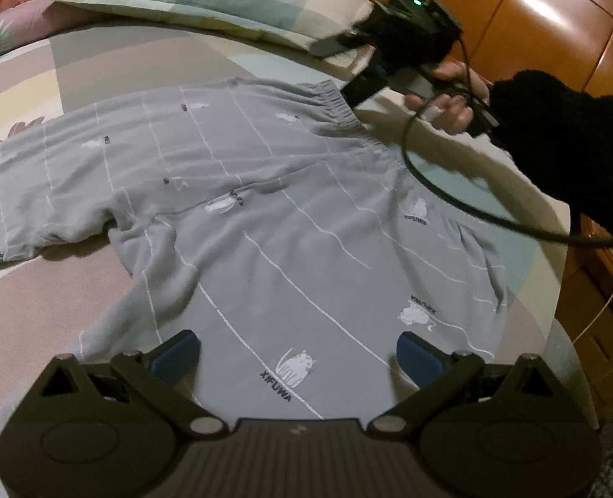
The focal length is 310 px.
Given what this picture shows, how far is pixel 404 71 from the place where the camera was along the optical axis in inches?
10.77

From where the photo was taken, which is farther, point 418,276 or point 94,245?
point 418,276

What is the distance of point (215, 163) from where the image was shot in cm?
22.6

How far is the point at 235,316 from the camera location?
163 millimetres

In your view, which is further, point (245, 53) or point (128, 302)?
point (245, 53)

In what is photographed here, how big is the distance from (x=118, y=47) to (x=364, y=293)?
523 mm

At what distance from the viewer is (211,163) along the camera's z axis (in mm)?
224

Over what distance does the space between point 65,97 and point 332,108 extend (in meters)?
0.317

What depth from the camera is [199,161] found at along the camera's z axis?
0.224 meters

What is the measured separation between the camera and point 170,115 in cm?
26.0

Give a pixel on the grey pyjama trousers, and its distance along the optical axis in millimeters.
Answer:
[285, 196], 225 millimeters

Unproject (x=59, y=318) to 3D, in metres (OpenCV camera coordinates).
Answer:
(-0.136, 0.037, 0.130)

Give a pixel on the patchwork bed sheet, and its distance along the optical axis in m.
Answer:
[51,296], 0.135 m

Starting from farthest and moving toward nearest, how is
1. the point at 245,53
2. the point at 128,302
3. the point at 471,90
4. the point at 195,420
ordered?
the point at 245,53 → the point at 471,90 → the point at 128,302 → the point at 195,420

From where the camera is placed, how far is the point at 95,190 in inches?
7.25

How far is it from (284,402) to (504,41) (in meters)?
0.807

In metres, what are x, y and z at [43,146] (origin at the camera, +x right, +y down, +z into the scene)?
(-0.240, -0.098, 0.199)

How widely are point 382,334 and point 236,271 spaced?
95 mm

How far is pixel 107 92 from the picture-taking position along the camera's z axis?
271 millimetres
